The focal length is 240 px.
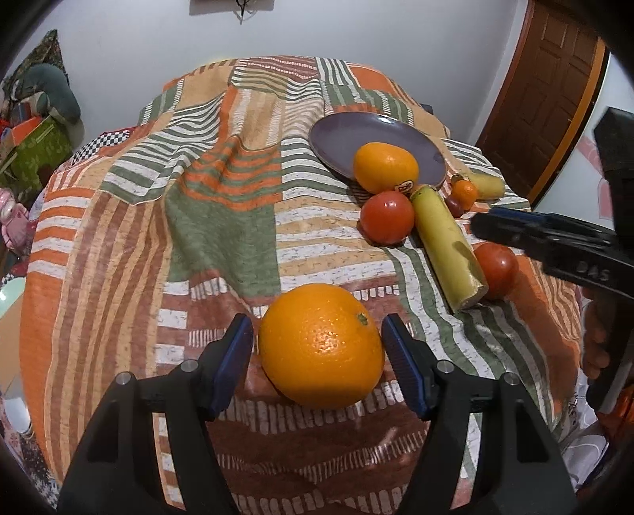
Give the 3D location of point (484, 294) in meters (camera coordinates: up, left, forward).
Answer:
(-0.030, -0.128, 0.155)

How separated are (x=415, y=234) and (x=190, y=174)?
0.760 ft

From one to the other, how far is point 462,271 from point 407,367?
11.0 centimetres

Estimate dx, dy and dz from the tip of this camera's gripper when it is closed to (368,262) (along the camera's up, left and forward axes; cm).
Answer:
(3.0, -3.7, 4.5)

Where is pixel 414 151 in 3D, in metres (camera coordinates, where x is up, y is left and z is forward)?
(0.153, -0.142, 0.315)

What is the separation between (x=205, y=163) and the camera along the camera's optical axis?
0.233m

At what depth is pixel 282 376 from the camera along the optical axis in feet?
0.312

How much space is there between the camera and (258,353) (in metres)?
0.111

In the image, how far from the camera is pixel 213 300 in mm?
132

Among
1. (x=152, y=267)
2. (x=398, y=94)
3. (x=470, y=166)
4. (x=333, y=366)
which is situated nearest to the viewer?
(x=333, y=366)

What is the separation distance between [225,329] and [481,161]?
1.726ft

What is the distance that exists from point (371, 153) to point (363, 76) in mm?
518

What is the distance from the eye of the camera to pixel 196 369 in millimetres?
68

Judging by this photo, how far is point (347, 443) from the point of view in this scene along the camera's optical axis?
4.01 inches

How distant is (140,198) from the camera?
0.202m

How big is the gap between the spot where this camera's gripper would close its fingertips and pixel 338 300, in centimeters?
2.8

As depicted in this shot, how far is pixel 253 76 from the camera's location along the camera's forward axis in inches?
15.13

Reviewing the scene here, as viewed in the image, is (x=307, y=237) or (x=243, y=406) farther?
(x=307, y=237)

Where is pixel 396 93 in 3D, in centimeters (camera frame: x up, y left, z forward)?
(43.4, -20.9, 52.3)

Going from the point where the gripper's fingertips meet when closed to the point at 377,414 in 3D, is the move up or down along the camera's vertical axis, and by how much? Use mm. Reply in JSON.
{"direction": "down", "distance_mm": 55}

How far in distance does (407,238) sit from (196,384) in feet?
0.656

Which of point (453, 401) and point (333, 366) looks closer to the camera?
point (453, 401)

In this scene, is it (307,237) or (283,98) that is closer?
(307,237)

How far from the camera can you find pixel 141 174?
20.7cm

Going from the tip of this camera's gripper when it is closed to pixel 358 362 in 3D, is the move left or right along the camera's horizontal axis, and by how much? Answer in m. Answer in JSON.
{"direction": "right", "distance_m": 0.017}

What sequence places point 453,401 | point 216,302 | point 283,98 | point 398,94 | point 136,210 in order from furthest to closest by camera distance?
point 398,94
point 283,98
point 136,210
point 216,302
point 453,401
